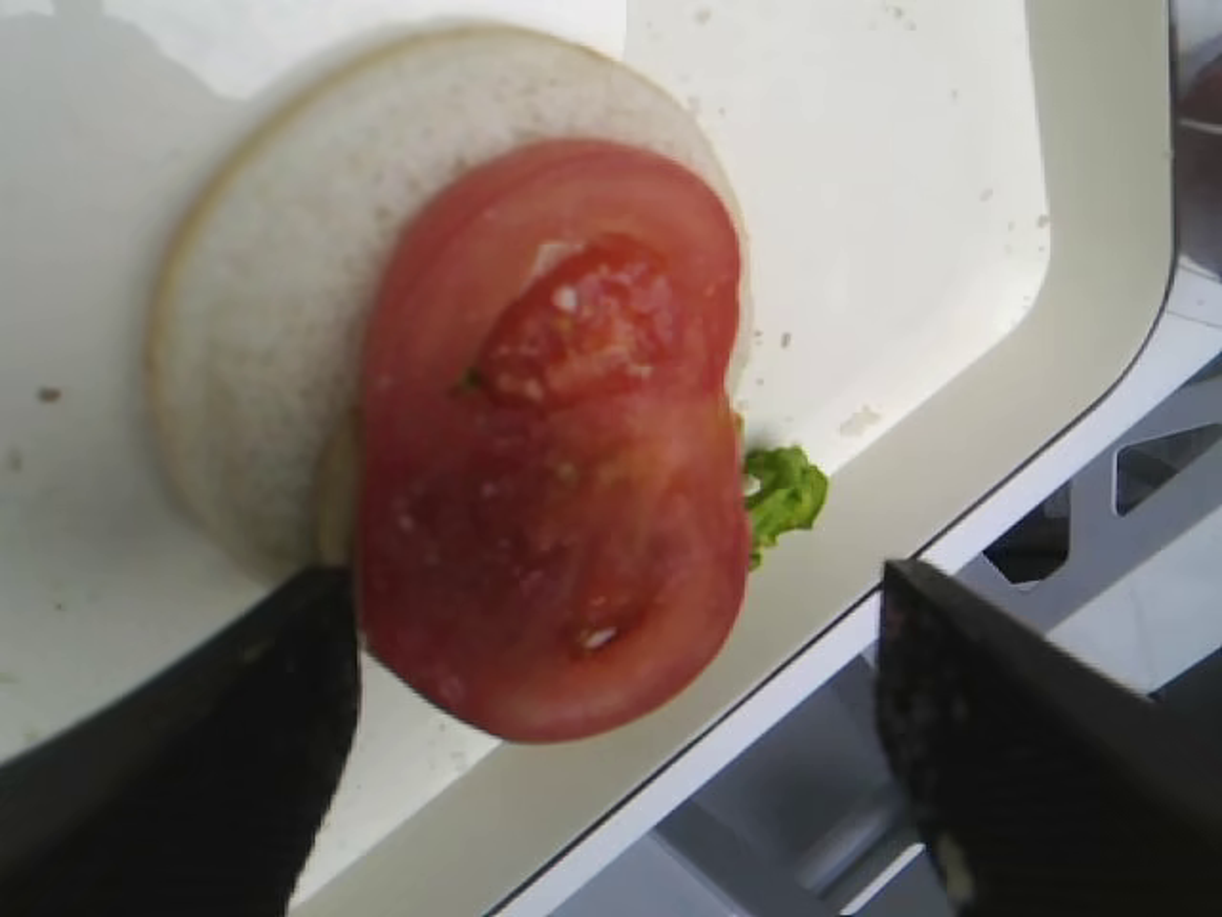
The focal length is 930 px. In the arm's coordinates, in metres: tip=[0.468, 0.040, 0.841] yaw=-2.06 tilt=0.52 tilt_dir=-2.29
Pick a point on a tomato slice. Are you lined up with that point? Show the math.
Tomato slice: pixel (554, 543)
Where the gripper would land: (543, 540)
Gap right in the image ~ 0.002 m
Gap up in the image ~ -0.001 m
Image right, in the arm's axes = (cos(yaw), sin(yaw)) = (cos(-2.06), sin(-2.06)) = (-0.470, -0.883)
Image up, in the arm's axes = (-sin(yaw), cos(yaw)) = (0.883, -0.470)
Move = gap right * image right + gap up * image up = 0.002 * (-0.470, -0.883) + (-0.001) * (0.883, -0.470) = (-0.002, -0.001) m
New position = tip + move = (0.468, 0.040) + (-0.002, -0.001) = (0.466, 0.039) m
Length of the move = sqrt((-0.002)**2 + (-0.001)**2) = 0.002 m
Lined up (within 0.02 m)? 0.002 < 0.02, so yes
